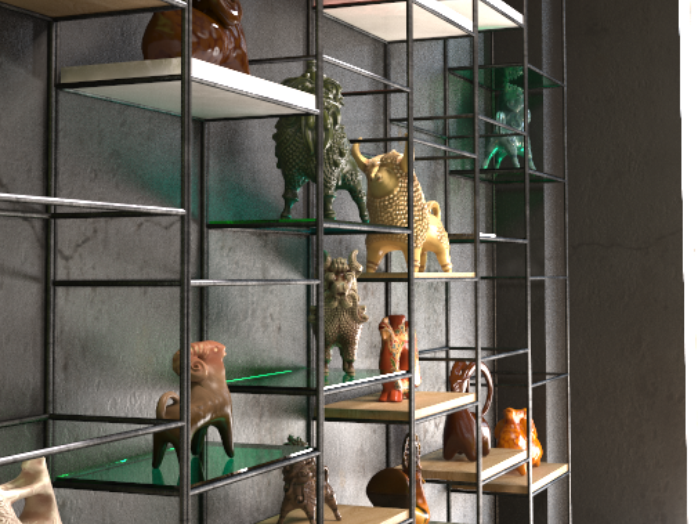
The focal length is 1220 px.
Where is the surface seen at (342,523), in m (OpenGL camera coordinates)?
(-0.01, -0.58, -2.72)

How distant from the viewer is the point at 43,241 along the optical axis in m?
2.08

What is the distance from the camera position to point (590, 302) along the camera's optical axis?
4.54 m

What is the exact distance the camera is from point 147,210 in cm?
187

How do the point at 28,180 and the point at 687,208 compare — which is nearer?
the point at 28,180

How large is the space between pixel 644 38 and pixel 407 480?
7.17 ft

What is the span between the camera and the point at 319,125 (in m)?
2.43

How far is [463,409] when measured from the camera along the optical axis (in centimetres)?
353

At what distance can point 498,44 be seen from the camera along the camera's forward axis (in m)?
4.39

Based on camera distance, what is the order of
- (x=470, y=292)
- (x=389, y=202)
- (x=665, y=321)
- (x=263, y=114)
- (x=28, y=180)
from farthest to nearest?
(x=665, y=321) > (x=470, y=292) > (x=389, y=202) > (x=263, y=114) > (x=28, y=180)

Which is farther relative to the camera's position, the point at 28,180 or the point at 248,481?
the point at 248,481

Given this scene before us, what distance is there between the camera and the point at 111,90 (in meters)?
2.15

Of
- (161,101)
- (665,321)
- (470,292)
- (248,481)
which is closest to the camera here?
(161,101)

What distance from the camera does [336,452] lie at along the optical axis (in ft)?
10.3

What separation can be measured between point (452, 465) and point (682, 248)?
143 cm

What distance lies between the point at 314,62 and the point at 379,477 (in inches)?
42.3

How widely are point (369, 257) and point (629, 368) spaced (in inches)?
68.4

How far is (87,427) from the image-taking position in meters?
2.19

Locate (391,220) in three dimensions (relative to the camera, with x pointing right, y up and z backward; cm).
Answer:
(11, 10, -303)

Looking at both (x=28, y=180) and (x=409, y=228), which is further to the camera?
(x=409, y=228)

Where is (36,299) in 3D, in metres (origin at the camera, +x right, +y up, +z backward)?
(-0.52, -0.06, -2.06)

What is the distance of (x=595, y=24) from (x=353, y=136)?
5.51 ft

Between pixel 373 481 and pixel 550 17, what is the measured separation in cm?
209
